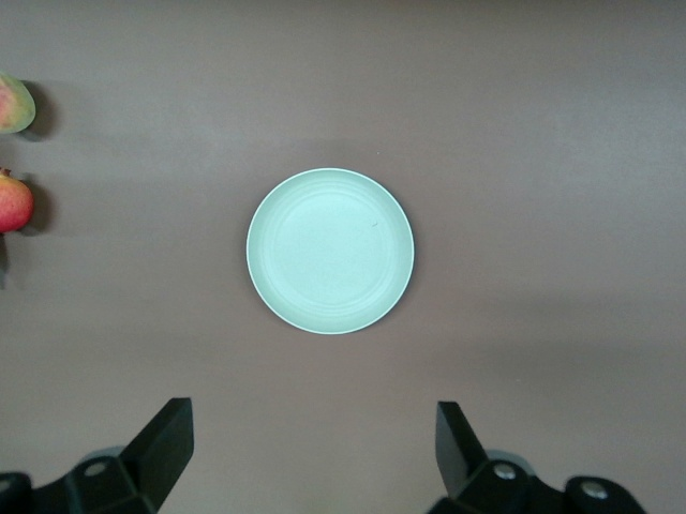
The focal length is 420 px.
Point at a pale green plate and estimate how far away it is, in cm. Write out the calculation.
Location: (332, 246)
Opposite edges: (247, 251), (413, 251)
Span in pixels = 413 - 247 = 166 px
Actual span ≈ 22.8 cm
Distance = focal length × actual span / span in pixels = 420 × 22.8 / 166 = 57.7 cm
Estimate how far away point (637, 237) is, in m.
0.552
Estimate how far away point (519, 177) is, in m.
0.552
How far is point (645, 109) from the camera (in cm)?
53.0
